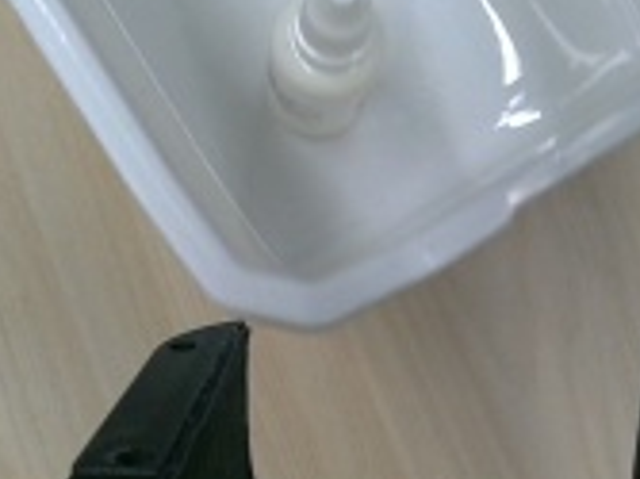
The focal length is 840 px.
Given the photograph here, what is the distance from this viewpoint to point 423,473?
10.77 inches

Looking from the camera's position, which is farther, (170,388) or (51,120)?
(51,120)

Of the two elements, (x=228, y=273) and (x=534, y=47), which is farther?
(x=534, y=47)

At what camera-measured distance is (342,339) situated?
274mm

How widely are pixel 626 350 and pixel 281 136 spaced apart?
139 mm

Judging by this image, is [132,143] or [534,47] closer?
[132,143]

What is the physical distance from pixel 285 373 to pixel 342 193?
6.2 cm

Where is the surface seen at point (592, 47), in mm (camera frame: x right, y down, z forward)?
(92, -64, 285)

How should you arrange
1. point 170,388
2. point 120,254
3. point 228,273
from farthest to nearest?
point 120,254 > point 228,273 > point 170,388

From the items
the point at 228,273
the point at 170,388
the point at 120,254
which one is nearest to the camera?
the point at 170,388

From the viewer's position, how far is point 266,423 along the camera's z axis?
270 mm

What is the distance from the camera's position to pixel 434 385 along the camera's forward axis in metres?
0.276

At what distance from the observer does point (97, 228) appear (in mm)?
270

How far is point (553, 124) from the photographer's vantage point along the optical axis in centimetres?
28.2

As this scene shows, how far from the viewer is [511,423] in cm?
27.7

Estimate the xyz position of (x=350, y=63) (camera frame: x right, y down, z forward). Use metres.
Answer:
(0.009, -0.046, 0.228)

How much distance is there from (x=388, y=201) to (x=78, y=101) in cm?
15.0

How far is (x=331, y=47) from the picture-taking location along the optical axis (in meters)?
0.221

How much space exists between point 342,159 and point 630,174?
100 millimetres

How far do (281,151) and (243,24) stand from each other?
1.66 inches

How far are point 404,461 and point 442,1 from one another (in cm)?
15.4

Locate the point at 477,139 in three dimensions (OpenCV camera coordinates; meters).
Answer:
(0.053, -0.033, 0.281)

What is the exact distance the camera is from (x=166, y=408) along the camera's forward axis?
0.082m
